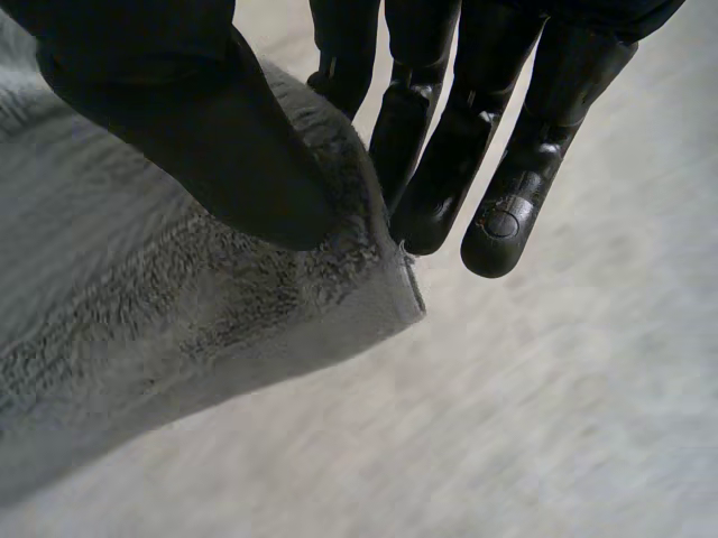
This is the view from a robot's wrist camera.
I'd like to know the distance between point x=193, y=430 and point x=341, y=515. Answer in cm. 20.9
How far off is point x=193, y=430 from whoever took this picture? Answer in cm. 51.7
If I'm looking through this camera, how far away is point x=297, y=504? Answer in cm. 53.2
Could you tell me how far apart point x=360, y=472 and point x=248, y=413 really are? Answer in cm. 16.0
Say the depth of point x=360, y=472. Answer in cm. 55.5
